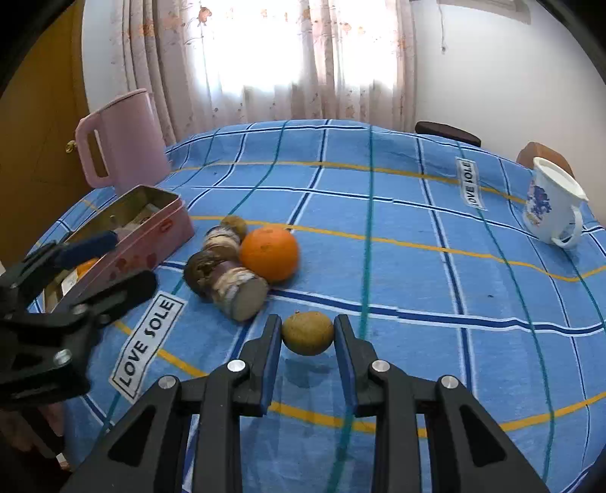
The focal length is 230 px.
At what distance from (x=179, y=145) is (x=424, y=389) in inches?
23.68

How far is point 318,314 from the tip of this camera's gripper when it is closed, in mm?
16

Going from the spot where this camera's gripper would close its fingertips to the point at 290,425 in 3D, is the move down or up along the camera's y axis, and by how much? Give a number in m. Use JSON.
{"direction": "down", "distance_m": 0.053}

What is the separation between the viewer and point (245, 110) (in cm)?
101.0

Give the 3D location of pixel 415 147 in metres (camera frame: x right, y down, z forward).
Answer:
(0.167, -0.173, 0.294)

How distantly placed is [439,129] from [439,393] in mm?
2069

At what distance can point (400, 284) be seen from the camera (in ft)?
0.56

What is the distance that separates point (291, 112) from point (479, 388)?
1452mm

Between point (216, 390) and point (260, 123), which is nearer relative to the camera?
point (216, 390)

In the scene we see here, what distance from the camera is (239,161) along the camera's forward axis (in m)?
0.38

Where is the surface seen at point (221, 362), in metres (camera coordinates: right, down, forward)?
(-0.054, 0.065, 0.133)

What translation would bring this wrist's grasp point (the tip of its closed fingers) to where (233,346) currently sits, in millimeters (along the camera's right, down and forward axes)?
(-49, 20, 13)

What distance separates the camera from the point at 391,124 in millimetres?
1715

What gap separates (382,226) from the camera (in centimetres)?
22.4

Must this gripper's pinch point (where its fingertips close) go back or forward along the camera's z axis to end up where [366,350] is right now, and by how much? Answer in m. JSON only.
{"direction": "back", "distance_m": 0.040}

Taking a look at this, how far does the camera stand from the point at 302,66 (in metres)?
1.00

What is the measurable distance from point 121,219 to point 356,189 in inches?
13.61

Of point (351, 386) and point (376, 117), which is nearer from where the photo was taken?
point (351, 386)

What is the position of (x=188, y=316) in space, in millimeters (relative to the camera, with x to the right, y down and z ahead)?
(-90, 43, 161)

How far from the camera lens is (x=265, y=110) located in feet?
3.48

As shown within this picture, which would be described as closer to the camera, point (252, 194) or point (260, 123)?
point (252, 194)

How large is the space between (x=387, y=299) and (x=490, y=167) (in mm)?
310

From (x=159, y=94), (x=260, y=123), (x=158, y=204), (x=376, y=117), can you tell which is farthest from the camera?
(x=376, y=117)

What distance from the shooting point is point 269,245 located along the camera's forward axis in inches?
6.59

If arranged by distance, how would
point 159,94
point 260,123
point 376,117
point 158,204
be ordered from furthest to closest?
point 376,117, point 159,94, point 260,123, point 158,204

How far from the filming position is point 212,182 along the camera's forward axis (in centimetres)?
34.5

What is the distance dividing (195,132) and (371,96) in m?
1.43
